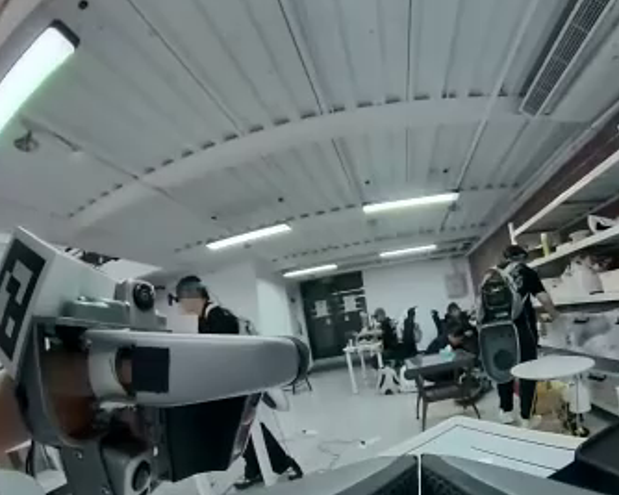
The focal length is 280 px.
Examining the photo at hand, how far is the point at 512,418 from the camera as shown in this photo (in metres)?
1.67

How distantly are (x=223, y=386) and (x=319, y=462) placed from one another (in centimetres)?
250.7

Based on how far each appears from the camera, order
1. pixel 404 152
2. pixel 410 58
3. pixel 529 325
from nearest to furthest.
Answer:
pixel 529 325 < pixel 410 58 < pixel 404 152

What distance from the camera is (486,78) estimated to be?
192.8 cm

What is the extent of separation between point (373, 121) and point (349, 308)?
11.726 feet

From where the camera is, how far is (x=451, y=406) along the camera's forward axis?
242.9cm

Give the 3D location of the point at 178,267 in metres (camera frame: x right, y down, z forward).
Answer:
(-2.579, 0.322, 5.771)

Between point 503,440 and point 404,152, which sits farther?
point 404,152

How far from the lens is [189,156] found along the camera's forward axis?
2852 millimetres

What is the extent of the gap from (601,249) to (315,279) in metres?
4.64

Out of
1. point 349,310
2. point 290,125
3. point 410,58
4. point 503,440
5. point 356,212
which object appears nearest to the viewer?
point 503,440

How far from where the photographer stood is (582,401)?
1052mm

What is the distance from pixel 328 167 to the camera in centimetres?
332.4

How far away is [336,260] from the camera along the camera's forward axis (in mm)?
5362

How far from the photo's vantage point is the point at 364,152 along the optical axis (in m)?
3.06

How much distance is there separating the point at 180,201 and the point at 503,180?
4.34 metres

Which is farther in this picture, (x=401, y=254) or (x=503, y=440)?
(x=401, y=254)

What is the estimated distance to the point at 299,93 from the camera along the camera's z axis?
2.28m

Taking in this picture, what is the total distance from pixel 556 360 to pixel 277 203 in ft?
12.09

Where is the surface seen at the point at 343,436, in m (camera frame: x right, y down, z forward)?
(0.226, 1.849, 2.406)

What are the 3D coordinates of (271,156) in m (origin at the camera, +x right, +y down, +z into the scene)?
(-0.406, -0.920, 3.037)

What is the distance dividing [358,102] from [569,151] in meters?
2.21

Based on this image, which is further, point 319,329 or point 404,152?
point 319,329
